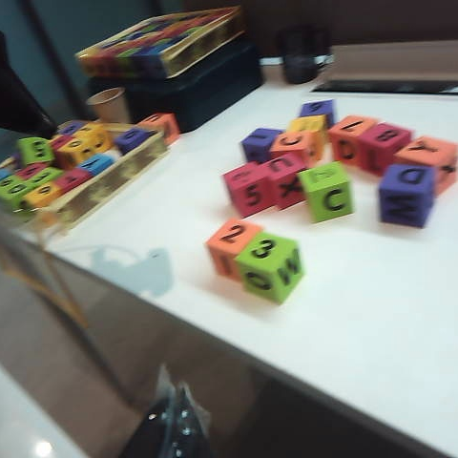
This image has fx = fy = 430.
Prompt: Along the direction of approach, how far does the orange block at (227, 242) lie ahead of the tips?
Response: Roughly 0.345 m.

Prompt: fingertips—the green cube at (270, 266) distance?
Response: Roughly 0.348 m.

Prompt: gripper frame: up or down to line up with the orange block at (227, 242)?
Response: Down.

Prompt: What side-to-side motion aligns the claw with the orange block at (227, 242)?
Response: 0.015 m to the right.

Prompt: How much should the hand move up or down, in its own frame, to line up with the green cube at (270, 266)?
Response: 0.181 m down.

